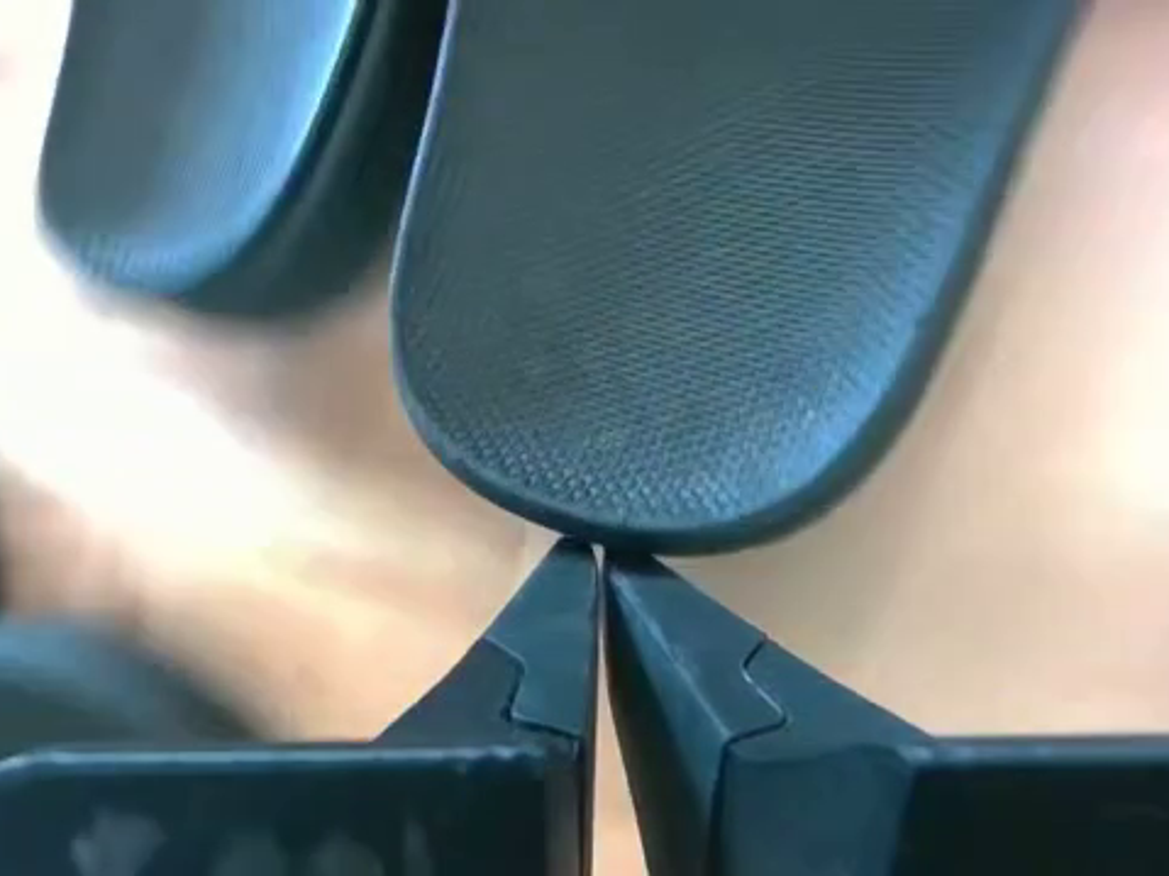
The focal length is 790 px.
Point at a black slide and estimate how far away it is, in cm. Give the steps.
Location: (716, 169)
Edge pixels: (396, 275), (970, 275)
Size in the image = 970 - 396 = 574 px
Real size ≈ 7.8 cm
Distance = focal length · real size / size in the image = 790 · 7.8 / 574 = 10.7 cm
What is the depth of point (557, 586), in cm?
8.6
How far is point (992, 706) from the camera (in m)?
0.11
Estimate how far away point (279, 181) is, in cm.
12.7
